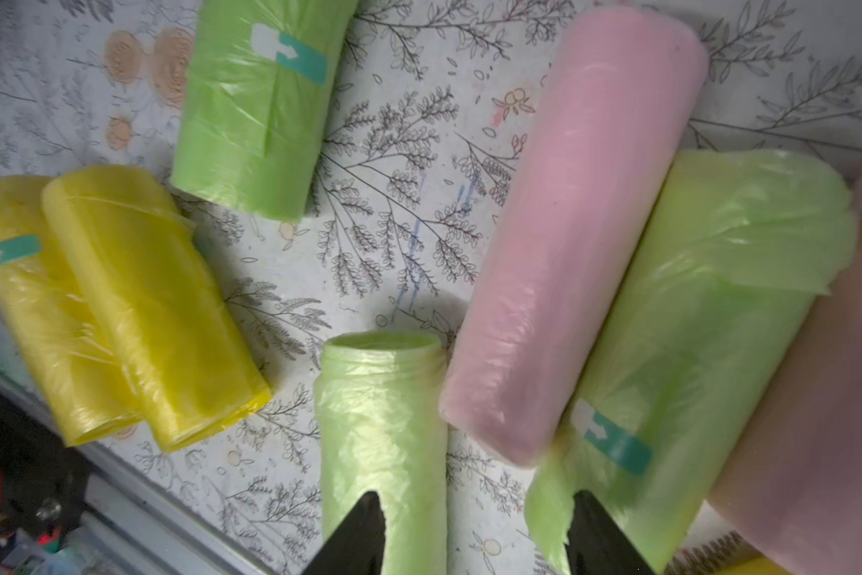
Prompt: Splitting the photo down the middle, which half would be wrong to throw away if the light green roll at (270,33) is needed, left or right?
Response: Left

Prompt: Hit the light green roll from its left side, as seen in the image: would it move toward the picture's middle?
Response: Yes

